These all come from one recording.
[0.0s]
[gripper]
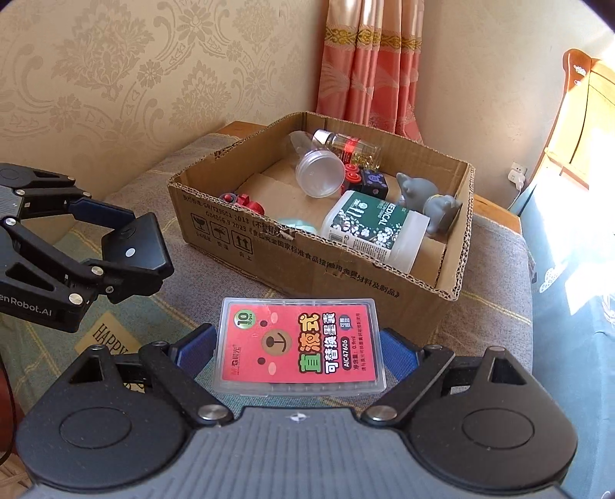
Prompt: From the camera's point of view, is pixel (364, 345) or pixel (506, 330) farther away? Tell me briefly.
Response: For pixel (506, 330) versus pixel (364, 345), the deeper object is pixel (506, 330).

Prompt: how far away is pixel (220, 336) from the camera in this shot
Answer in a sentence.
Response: The distance from the camera to pixel (220, 336) comes out to 5.2 inches.

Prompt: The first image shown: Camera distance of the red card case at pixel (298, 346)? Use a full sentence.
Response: From the lens, the red card case at pixel (298, 346) is about 5.1 inches away.

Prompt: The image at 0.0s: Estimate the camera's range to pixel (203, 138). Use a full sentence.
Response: As far as I can tell, pixel (203, 138) is 18.0 inches from the camera.

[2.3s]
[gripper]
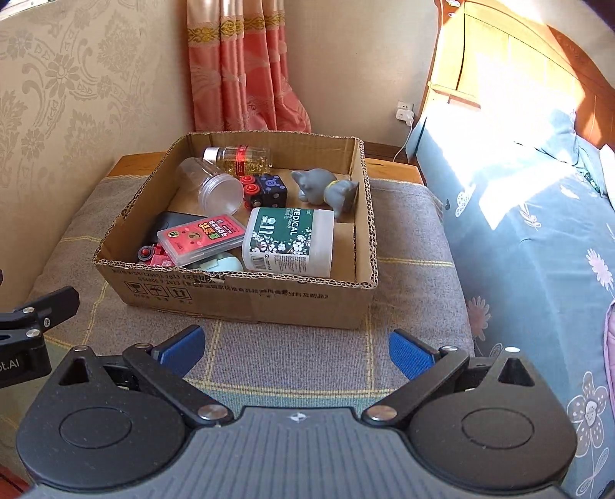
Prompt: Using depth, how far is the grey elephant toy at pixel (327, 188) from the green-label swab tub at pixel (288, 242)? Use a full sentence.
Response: The 3D distance between the grey elephant toy at pixel (327, 188) and the green-label swab tub at pixel (288, 242) comes to 4.0 inches.

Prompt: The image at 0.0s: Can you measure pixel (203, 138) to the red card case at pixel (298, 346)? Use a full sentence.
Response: The direct distance between pixel (203, 138) and the red card case at pixel (298, 346) works out to 17.8 inches.

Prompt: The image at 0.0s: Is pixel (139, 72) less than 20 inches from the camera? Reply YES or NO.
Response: YES

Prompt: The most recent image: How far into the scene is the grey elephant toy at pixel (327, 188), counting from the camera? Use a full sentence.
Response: The distance from the camera to the grey elephant toy at pixel (327, 188) is 12.6 inches.

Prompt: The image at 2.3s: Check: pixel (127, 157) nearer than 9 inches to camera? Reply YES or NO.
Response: NO

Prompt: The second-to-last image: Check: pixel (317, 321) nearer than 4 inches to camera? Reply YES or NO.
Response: NO

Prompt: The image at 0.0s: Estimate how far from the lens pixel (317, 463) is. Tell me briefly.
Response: The range from the camera to pixel (317, 463) is 1.7 inches.

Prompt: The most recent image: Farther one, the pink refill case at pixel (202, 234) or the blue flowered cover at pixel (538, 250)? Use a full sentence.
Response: Out of the pink refill case at pixel (202, 234) and the blue flowered cover at pixel (538, 250), the one further from the camera is the blue flowered cover.

